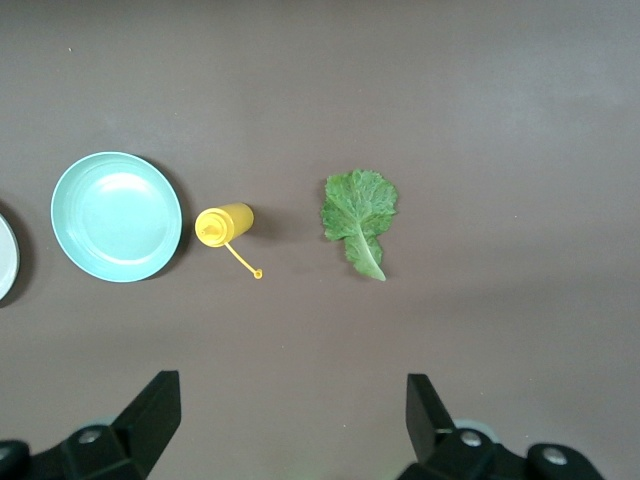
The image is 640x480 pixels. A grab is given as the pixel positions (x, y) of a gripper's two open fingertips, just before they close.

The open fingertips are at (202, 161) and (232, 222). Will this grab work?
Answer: No

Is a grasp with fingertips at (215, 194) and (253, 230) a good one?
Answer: No

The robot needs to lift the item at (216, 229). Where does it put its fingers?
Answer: [[207, 201], [232, 249]]

